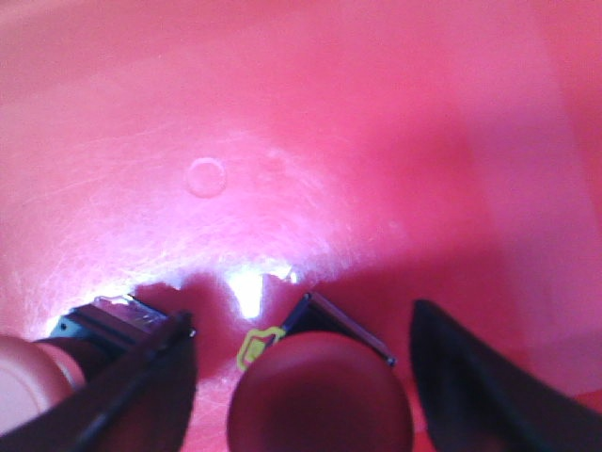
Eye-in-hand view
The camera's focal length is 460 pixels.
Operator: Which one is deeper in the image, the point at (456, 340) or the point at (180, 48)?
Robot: the point at (180, 48)
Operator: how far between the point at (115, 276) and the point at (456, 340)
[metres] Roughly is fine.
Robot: 0.13m
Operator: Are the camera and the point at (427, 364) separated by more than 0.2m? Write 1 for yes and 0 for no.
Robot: 0
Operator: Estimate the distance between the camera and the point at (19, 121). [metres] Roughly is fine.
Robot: 0.19m
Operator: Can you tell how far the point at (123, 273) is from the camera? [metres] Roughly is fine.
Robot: 0.18m
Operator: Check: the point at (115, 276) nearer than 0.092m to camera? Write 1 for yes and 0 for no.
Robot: 0
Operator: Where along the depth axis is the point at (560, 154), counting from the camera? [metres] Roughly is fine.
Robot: 0.16m
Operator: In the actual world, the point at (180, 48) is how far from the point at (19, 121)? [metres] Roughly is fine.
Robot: 0.07m
